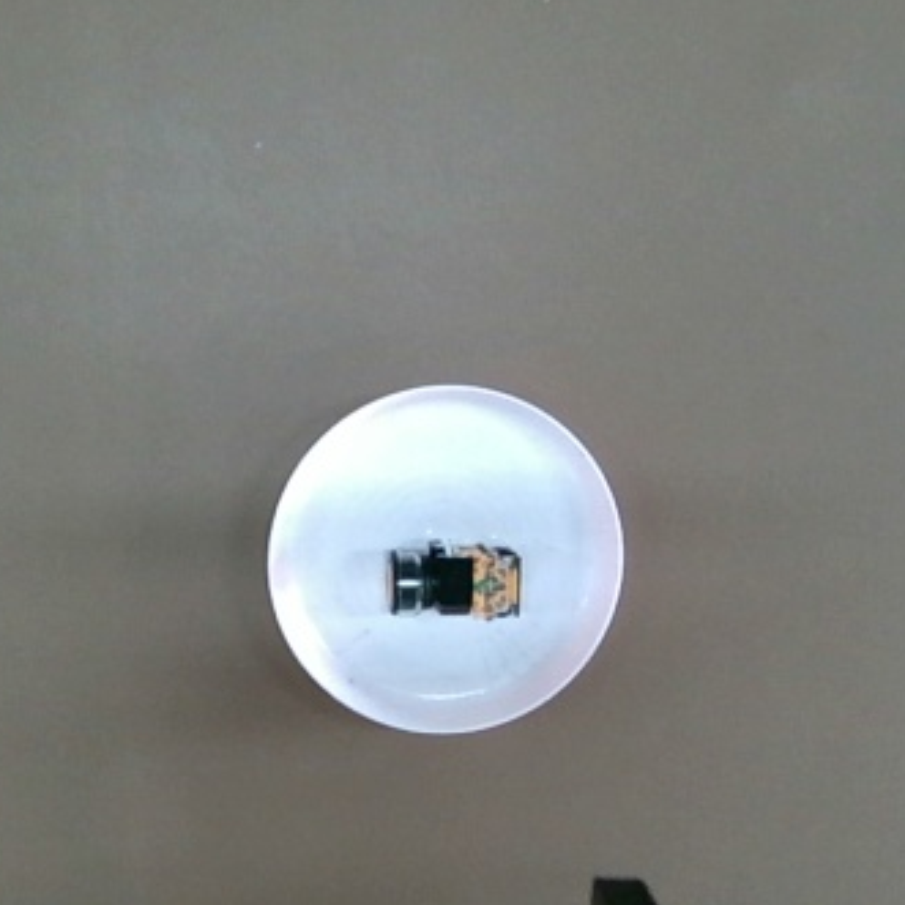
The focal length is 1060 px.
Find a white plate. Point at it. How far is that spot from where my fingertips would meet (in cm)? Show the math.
Where the fingertips would meet: at (290, 904), depth ≈ 16.4 cm
White plate: at (452, 466), depth ≈ 55.7 cm
Forward = object depth − fingertip depth = 55.7 − 16.4 = 39.3 cm
Right of the fingertips ≈ 5.9 cm
Down from the fingertips ≈ -8.7 cm
Distance = √(forward² + right² + down²) = √(39.3² + 5.9² + (-8.7)²) = 40.7 cm
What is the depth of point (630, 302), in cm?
55.1
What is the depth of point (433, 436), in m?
0.553
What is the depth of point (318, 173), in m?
0.535
